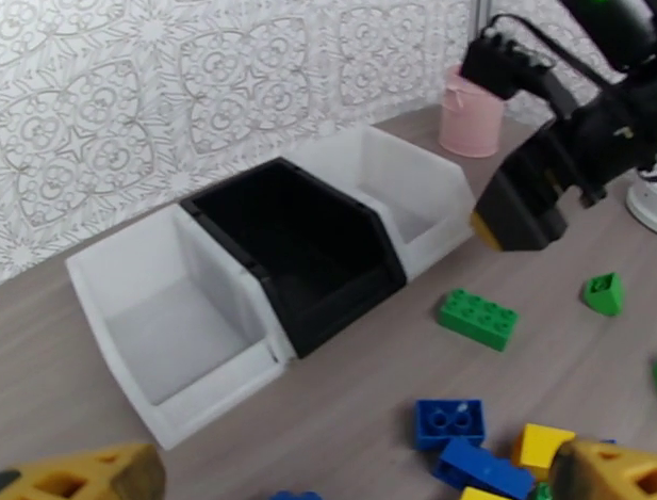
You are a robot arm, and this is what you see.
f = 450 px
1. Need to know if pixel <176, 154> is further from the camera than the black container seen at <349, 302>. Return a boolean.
true
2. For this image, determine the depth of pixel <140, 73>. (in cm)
46.1cm
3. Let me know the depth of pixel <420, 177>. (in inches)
18.5in
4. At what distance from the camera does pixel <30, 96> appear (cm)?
38.5cm
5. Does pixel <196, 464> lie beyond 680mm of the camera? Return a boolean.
false
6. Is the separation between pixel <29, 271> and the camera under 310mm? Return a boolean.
false
